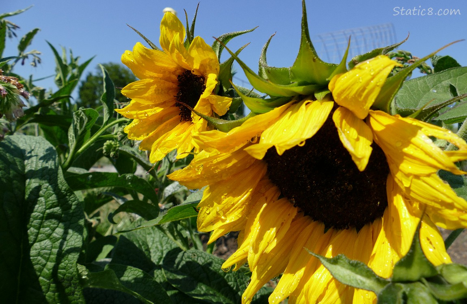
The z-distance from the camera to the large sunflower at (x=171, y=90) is 17.4 inches.
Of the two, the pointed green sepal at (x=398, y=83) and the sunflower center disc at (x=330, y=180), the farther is the sunflower center disc.
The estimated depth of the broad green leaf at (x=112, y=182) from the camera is 21.3 inches.
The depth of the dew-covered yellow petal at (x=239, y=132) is 12.0 inches.
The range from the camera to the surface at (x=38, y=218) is 17.2 inches.
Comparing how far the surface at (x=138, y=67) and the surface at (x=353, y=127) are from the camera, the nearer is the surface at (x=353, y=127).
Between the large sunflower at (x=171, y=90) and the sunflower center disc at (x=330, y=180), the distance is 6.8 inches.
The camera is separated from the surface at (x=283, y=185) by 14.3 inches.
